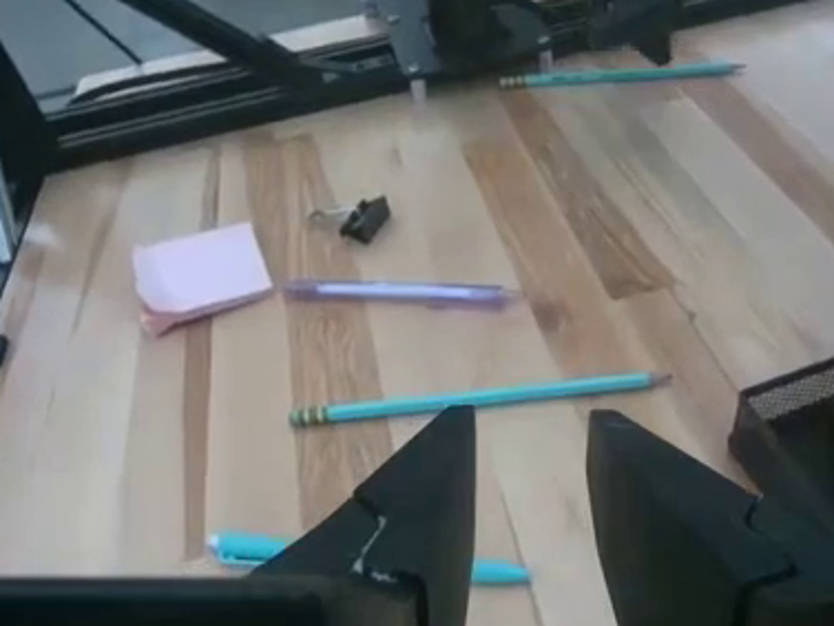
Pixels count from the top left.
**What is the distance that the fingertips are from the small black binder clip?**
Around 0.357 m.

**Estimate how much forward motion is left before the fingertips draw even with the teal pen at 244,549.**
Around 0.153 m.

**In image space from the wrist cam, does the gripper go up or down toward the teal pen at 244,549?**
Down.

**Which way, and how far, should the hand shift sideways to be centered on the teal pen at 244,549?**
Left by 0.104 m.

